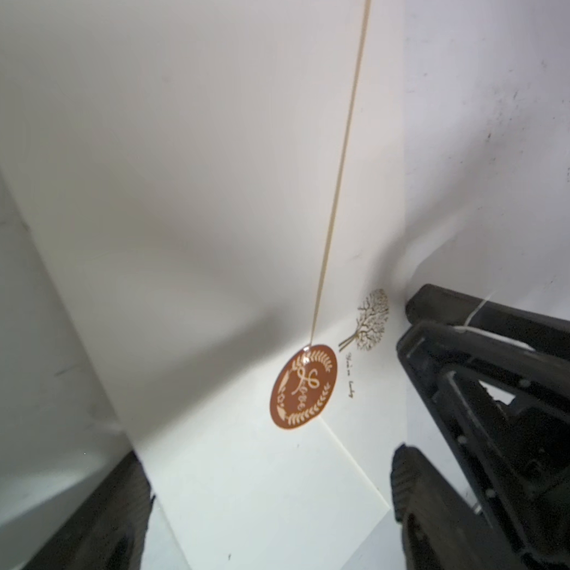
[INFO] closest to claw, the brown seal or the white envelope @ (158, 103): The brown seal.
